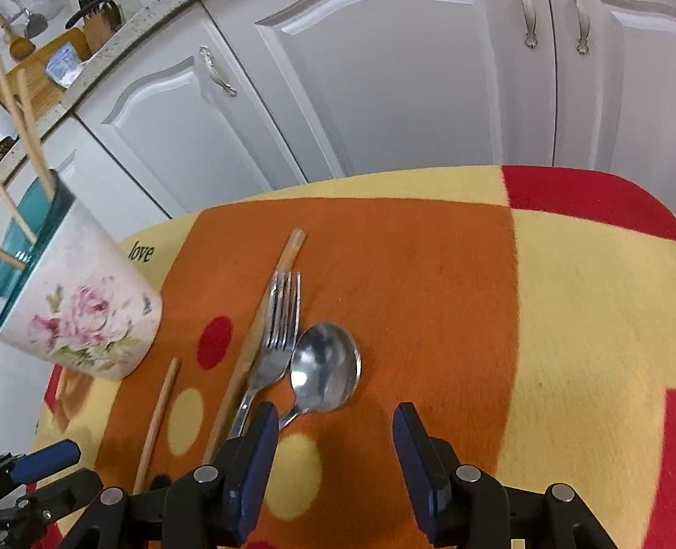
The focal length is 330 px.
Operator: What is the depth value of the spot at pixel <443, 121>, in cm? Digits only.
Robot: 43.9
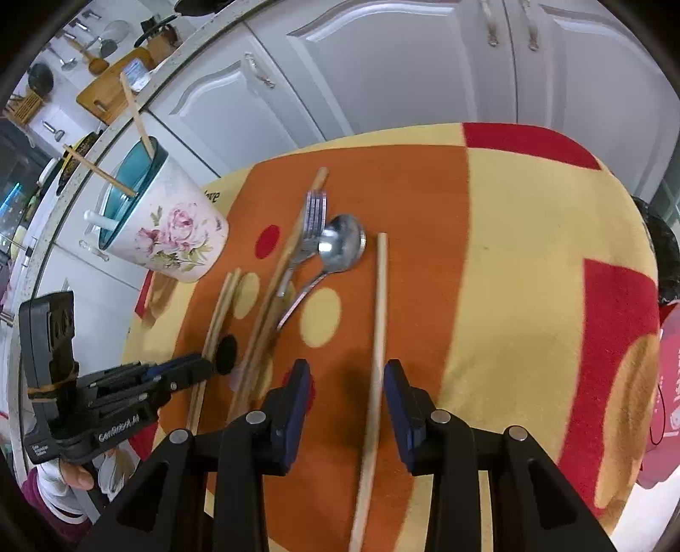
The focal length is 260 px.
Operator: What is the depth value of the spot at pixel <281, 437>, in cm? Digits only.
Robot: 7.0
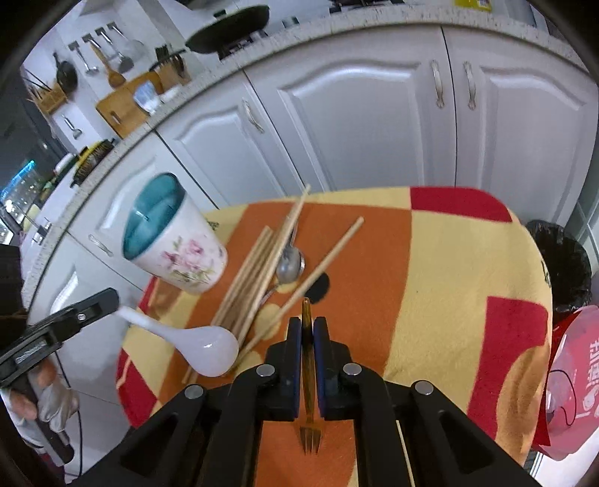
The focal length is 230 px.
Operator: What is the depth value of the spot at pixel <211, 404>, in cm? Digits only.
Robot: 6.5
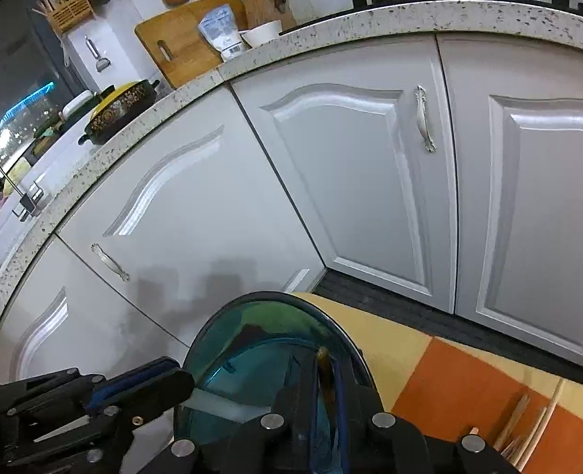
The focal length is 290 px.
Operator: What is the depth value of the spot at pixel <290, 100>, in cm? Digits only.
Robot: 51.7
